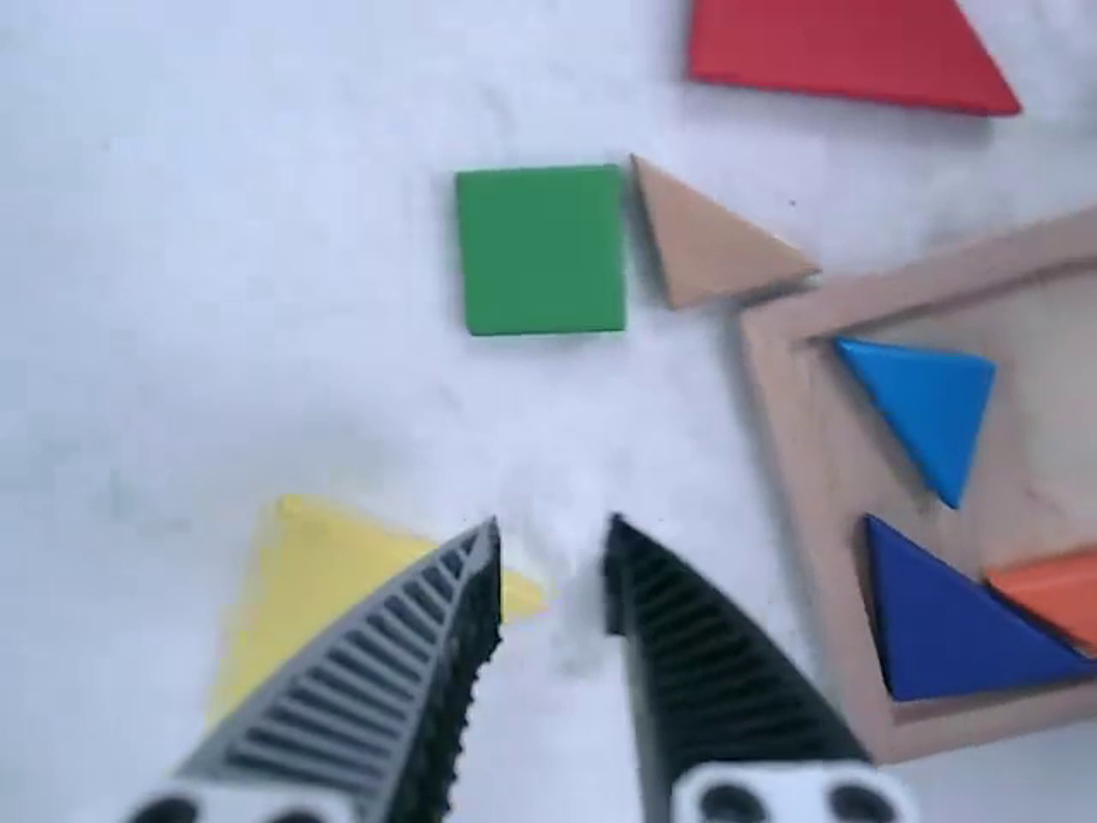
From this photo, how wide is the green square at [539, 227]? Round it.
Approx. 3cm.

